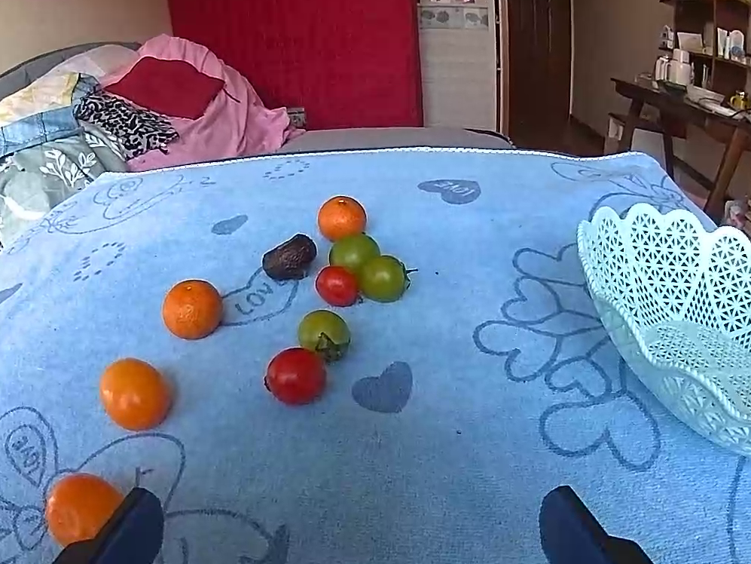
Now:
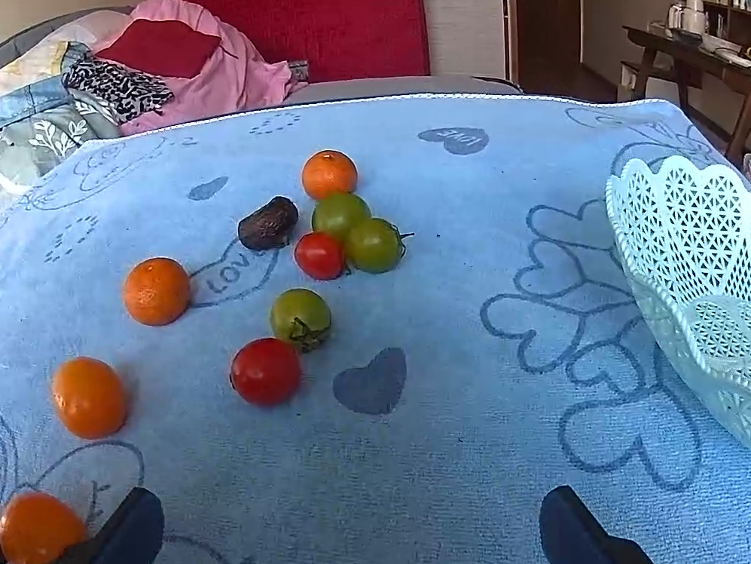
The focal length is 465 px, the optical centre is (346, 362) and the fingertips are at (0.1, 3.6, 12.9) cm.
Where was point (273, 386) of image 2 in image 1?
[303, 389]
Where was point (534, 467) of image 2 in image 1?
[520, 453]
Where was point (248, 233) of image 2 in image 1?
[273, 264]
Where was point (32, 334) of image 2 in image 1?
[67, 343]
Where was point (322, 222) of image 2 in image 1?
[338, 258]
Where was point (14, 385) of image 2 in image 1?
[51, 386]
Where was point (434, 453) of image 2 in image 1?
[437, 443]
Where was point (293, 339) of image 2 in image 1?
[319, 351]
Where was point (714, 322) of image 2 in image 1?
[673, 341]
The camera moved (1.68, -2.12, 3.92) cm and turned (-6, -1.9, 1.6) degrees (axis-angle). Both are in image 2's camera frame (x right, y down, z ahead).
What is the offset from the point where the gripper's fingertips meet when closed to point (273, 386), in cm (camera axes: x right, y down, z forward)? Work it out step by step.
Same point in image 1: (303, 389)
Lens distortion: small
Corrected for the turn = (303, 389) rotated by (6, 1.9, -1.6) degrees = (319, 341)
Parallax in x = 319 - 273 = 46 px
Pixels from centre = 319 - 346 = -27 px
Depth = (focal length * move right - pixels from centre * move ahead) / parallax = (465 * 1.68 - (-27) * 3.92) / 46 = (781.2 - (-105.84)) / 46 = 887.04 / 46 = 19.3 cm
Right of the camera = (x - centre x) * depth / focal length = (273 - 346) * 19.3 / 465 = -3.0 cm
Down from the camera = (y - centre y) * depth / focal length = (386 - 362) * 19.3 / 465 = 1.0 cm
Offset = (right, down, depth) - fingertips = (-3.0, 1.0, 19.3) - (0.1, 3.6, 12.9) = (-3.1, -2.6, 6.4) cm
Would closing now pinch that exact spot? no
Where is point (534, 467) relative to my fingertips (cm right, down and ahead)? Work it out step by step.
Same point in image 1: (520, 453)
Lens distortion: noticeable, but triangulation still works here
Corrected for the turn = (520, 453) rotated by (6, 1.9, -1.6) degrees = (537, 399)
Parallax in y = 399 - 467 = -68 px
Pixels from centre = 399 - 362 = 37 px
Depth = (focal length * move down - pixels from centre * move ahead) / parallax = (465 * (-2.12) - 37 * 3.92) / (-68) = (-985.8 - 145.04) / (-68) = -1130.84 / (-68) = 16.6 cm
Right of the camera ≈ 7.2 cm
Down from the camera ≈ 4.0 cm
Offset = (right, down, depth) - fingertips = (7.2, 4.0, 16.6) - (0.1, 3.6, 12.9) = (7.1, 0.4, 3.7) cm
Would closing now pinch that exact spot? no
